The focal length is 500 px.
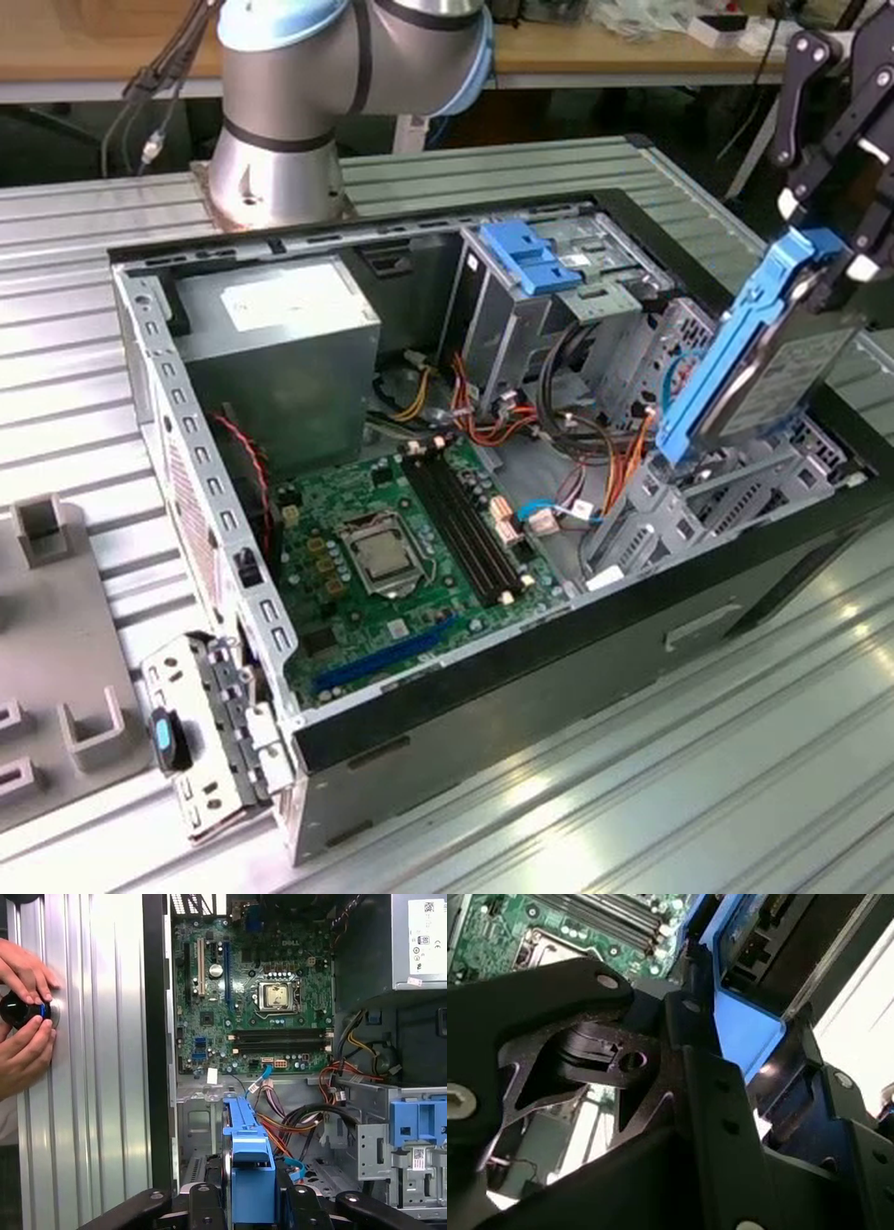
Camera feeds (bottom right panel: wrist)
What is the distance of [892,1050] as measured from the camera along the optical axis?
1.632ft

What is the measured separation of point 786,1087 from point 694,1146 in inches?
2.44

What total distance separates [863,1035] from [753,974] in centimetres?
38.8

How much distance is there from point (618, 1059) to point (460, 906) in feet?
1.31

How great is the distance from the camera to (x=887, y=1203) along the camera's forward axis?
0.08 meters

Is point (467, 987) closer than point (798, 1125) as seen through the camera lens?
Yes

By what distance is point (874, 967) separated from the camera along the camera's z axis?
0.45m

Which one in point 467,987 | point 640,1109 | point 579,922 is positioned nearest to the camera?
point 467,987

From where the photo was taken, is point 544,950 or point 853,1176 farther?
point 544,950

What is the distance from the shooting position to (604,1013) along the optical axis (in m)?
0.10

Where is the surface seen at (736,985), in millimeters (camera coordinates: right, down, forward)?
(19, -22, 142)

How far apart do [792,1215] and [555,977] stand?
63 millimetres

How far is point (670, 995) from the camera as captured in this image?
0.12 metres

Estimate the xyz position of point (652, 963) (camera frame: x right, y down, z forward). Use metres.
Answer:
(-0.015, -0.089, 0.447)

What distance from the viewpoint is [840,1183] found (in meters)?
0.09

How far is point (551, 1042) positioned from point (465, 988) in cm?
2.1

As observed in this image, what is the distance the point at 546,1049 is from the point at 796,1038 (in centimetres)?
6.7

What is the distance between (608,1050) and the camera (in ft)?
0.36

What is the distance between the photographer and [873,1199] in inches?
3.20

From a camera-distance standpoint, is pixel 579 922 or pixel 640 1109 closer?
pixel 640 1109

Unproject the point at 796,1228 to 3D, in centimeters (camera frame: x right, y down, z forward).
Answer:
(2.0, 2.6, 7.8)

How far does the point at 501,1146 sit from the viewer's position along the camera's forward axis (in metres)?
0.41

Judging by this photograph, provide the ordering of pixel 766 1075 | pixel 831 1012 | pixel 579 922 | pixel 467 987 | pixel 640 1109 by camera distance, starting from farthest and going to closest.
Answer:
1. pixel 831 1012
2. pixel 579 922
3. pixel 766 1075
4. pixel 640 1109
5. pixel 467 987
